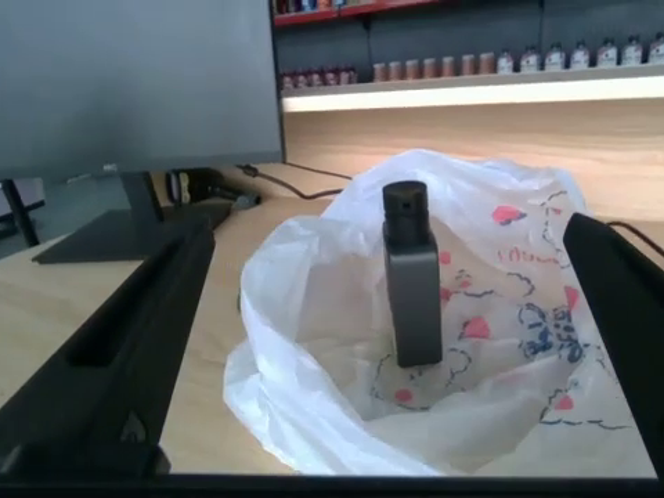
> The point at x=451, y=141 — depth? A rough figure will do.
Roughly 61 centimetres
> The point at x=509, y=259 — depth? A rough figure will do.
Roughly 42 centimetres
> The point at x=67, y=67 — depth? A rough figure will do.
Roughly 64 centimetres
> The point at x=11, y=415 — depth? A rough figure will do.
Roughly 7 centimetres
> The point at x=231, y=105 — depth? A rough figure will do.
Roughly 60 centimetres
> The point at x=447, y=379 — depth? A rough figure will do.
Roughly 34 centimetres
